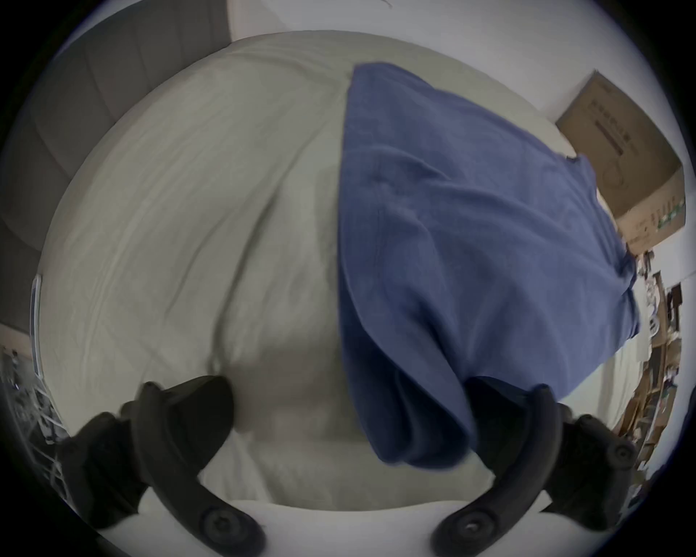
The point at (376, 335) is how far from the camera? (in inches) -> 3.1 inches
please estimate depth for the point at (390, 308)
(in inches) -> 3.3 inches
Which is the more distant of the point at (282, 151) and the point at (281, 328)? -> the point at (282, 151)
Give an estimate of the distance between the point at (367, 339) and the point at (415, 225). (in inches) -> 2.3 inches
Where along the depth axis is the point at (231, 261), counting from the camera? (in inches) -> 3.3 inches
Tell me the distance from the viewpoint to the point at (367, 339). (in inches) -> 3.1 inches
